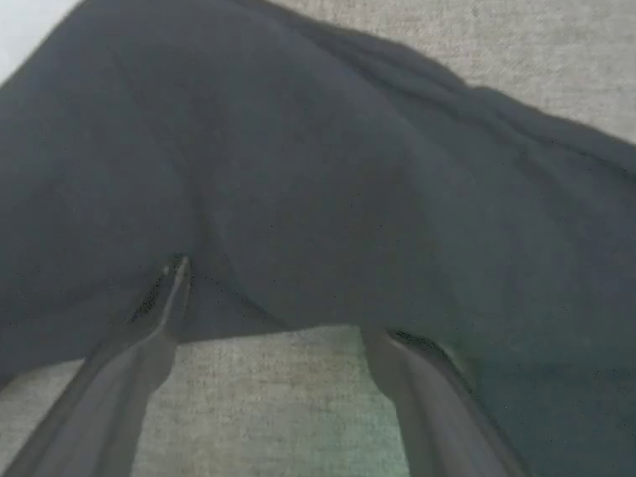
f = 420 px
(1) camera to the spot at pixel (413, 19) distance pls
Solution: About 4.0 inches.
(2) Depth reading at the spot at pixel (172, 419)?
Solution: About 3.6 inches.
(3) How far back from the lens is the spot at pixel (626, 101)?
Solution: About 4.1 inches.
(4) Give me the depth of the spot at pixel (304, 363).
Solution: About 3.7 inches.
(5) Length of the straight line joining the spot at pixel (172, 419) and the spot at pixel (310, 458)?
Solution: About 1.3 inches.
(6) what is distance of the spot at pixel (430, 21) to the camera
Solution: About 4.0 inches.
